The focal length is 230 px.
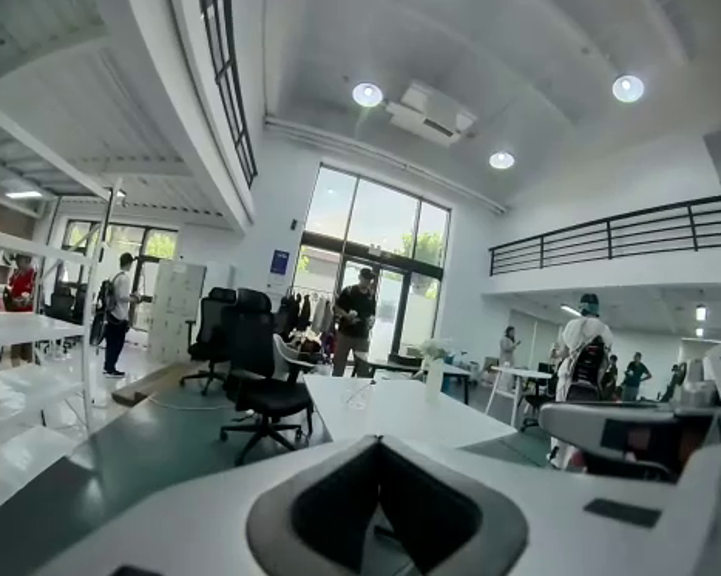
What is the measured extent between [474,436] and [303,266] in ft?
14.975

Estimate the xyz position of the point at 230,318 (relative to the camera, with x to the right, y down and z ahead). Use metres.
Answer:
(-0.875, 0.189, 1.457)

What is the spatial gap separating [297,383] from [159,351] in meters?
3.341

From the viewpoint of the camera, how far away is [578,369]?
1.498 m

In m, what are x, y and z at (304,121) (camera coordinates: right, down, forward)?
(-1.229, -3.683, 4.630)

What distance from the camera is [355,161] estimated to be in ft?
16.995

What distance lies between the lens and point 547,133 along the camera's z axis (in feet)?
12.911

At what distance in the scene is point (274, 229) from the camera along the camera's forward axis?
4.523 m

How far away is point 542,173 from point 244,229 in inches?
264.58

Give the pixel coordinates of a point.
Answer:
(374,445)

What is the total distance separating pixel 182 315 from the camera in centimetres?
348.4

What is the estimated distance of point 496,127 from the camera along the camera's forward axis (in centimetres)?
437.1

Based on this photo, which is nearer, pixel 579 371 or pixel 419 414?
pixel 419 414

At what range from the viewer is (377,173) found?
5.271m

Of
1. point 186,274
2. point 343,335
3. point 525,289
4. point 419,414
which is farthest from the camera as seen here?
point 525,289

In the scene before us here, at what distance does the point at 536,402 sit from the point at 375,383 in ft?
8.404

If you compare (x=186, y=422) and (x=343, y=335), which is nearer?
(x=186, y=422)

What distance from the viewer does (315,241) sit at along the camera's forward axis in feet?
16.149
